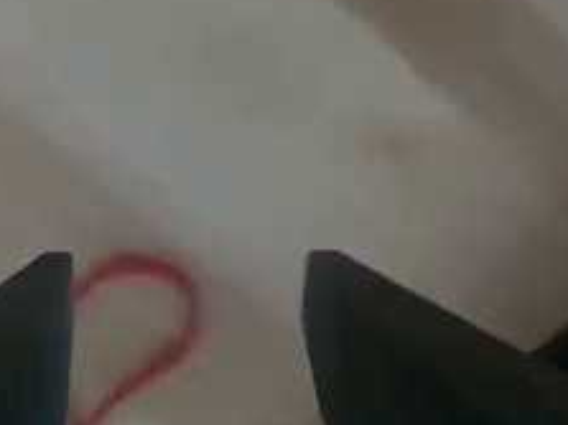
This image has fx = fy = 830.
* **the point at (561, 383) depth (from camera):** 0.08 meters
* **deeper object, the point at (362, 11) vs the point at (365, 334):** the point at (362, 11)
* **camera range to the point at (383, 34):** 0.15 meters
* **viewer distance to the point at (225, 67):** 0.15 meters
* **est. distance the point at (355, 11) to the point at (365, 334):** 0.08 meters
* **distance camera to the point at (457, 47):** 0.16 meters
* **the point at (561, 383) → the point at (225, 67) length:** 0.09 meters
